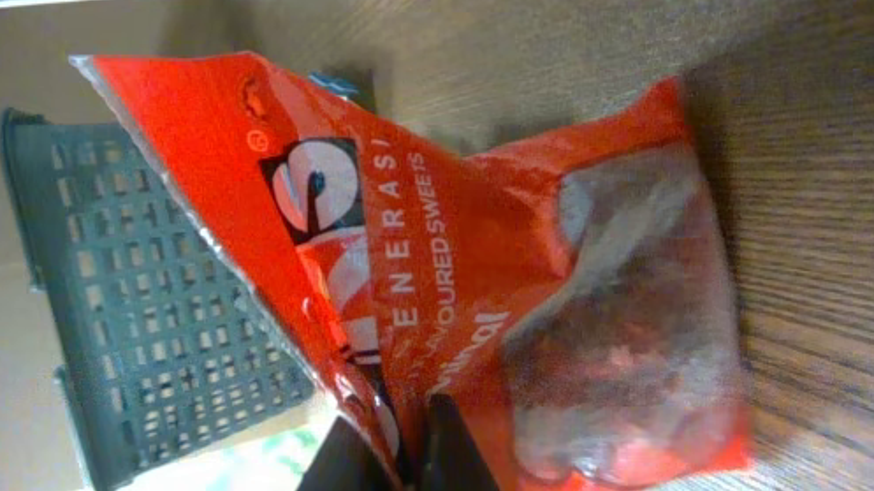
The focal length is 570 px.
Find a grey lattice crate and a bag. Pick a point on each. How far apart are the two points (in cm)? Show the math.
Grey lattice crate: at (178, 375), depth: about 60.7 cm
Bag: at (459, 305), depth: about 9.1 cm
Difference across the image: about 29.0 cm
Depth difference = 60.7 - 9.1 = 51.6 cm
Distance = sqrt(difference across the image^2 + depth difference^2) = sqrt(29.0^2 + 51.6^2) = 59.2 cm
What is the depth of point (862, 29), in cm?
11.7
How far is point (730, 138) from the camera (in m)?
0.149
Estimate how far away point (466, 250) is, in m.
0.096
